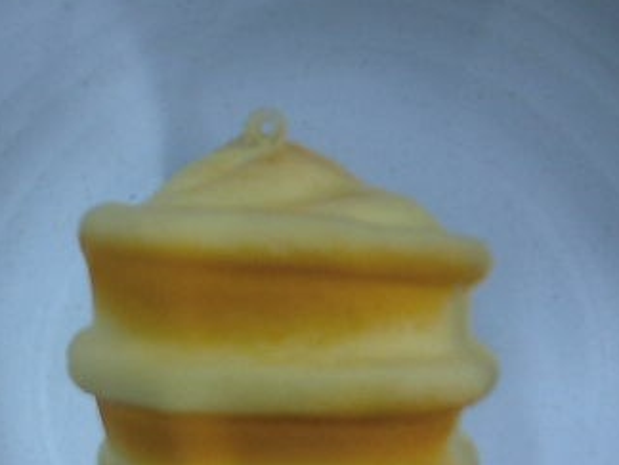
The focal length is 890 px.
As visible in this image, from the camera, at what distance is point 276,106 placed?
17.1 centimetres

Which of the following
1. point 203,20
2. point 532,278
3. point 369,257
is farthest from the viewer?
point 532,278

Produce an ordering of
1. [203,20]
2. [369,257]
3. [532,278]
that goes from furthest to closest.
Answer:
1. [532,278]
2. [203,20]
3. [369,257]

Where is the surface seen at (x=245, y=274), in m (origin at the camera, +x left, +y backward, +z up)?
(0.008, -0.116, -0.005)

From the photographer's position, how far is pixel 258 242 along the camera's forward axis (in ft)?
0.379

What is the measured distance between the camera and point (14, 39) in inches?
5.64

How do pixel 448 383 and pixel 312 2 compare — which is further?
pixel 312 2

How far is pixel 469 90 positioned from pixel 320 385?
7.8 centimetres

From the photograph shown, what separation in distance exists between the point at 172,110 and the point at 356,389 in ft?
0.238

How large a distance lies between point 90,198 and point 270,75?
42mm

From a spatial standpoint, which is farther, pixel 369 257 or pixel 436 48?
pixel 436 48

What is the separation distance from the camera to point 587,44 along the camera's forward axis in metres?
0.173

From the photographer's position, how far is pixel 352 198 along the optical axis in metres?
0.127

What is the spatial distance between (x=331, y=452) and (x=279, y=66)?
0.077 metres

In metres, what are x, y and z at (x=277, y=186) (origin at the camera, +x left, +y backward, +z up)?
(0.004, -0.125, 0.006)

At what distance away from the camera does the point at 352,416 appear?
0.121 meters

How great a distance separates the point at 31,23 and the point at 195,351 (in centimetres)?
6.4

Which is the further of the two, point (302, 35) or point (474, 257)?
point (302, 35)

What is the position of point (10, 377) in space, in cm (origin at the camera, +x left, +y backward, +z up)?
(6.0, -17.4, -2.9)

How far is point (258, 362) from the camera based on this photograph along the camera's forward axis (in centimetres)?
11.8

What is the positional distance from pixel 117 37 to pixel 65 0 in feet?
0.042

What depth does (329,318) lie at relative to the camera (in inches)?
4.71

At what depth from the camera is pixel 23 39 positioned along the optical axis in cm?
14.4
